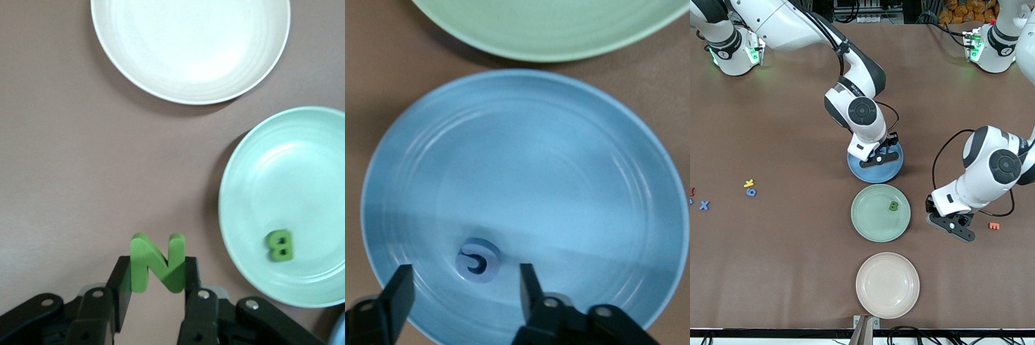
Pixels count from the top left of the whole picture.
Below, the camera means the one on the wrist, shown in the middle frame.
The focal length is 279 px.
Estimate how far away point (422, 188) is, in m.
0.199
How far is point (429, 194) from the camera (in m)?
0.201
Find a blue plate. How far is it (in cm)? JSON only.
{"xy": [599, 180], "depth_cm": 17.9}
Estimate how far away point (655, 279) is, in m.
0.173
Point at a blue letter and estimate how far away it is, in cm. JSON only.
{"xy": [477, 259], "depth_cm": 19.8}
